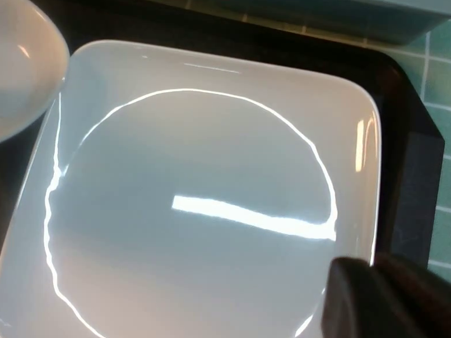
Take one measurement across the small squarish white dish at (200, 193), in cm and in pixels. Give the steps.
Actual size ≈ 24.3 cm
Edge pixels: (22, 191), (374, 246)
Apparent size = √((374 - 22)² + (246 - 191)²) = 356 px
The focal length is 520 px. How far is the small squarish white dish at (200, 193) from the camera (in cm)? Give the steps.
Distance from the camera = focal length · actual size / apparent size = 520 · 24.3 / 356 = 35.5 cm
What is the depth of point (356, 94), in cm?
37.5
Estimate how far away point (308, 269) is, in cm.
35.2
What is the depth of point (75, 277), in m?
0.358
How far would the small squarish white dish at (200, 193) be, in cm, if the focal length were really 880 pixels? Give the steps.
Distance from the camera = focal length · actual size / apparent size = 880 · 24.3 / 356 = 60.1 cm
